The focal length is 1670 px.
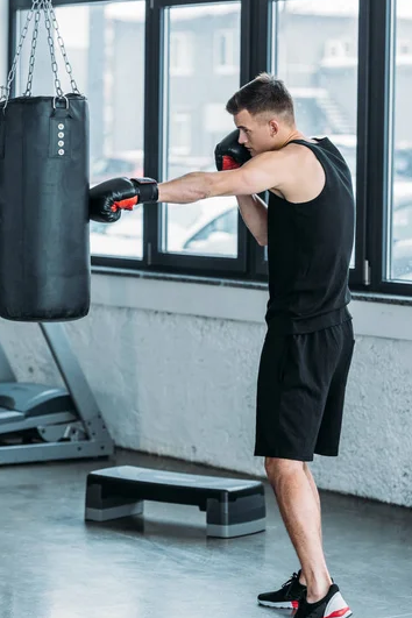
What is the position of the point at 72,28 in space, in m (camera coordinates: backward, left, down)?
(-9.16, 0.73, -1.54)

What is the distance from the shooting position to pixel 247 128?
5044 millimetres

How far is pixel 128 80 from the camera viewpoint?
28.6 ft

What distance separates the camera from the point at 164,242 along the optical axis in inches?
334

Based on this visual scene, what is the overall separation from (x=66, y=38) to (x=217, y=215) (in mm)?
1677

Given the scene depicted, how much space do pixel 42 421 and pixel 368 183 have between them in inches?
82.1

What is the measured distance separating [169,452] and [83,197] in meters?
3.08

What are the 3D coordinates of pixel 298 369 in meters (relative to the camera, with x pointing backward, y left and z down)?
(-4.98, -0.28, 0.18)

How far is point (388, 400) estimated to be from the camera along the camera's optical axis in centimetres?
704

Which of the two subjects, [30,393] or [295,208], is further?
[30,393]

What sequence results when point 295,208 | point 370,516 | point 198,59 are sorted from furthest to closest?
point 198,59 → point 370,516 → point 295,208

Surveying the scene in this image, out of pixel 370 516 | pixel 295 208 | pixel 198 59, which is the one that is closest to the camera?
pixel 295 208

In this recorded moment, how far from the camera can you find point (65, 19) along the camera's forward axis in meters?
9.20

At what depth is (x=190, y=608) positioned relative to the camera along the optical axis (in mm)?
5230

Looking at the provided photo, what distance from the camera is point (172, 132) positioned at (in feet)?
27.6

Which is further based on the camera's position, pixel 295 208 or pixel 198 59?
pixel 198 59

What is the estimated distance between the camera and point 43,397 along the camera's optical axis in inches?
324

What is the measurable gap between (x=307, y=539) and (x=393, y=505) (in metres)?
2.20

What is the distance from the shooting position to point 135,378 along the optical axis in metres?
8.47

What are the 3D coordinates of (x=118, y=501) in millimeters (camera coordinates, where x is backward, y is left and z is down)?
(-6699, 353, 772)

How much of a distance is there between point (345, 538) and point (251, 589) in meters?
0.96

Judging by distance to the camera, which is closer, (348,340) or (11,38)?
(348,340)

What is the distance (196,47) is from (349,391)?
206cm
